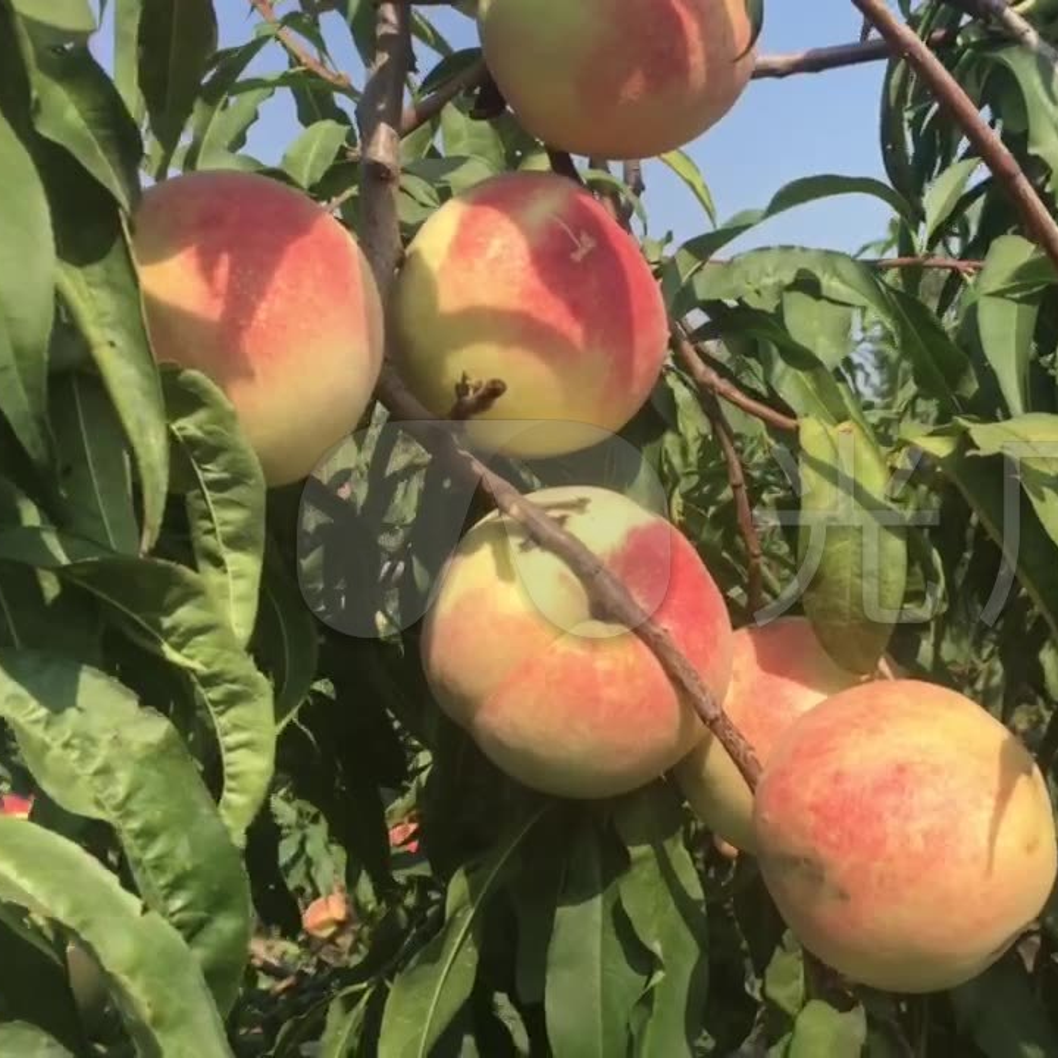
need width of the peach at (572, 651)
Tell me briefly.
About 0.072m, judging by the image.
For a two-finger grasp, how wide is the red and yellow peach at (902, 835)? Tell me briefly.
Best guess: 0.071m.
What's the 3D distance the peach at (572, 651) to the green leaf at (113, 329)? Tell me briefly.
Close to 0.162m.
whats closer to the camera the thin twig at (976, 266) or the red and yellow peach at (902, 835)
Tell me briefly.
The red and yellow peach is in front.
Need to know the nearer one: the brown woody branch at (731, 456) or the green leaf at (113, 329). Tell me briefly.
The green leaf is nearer.
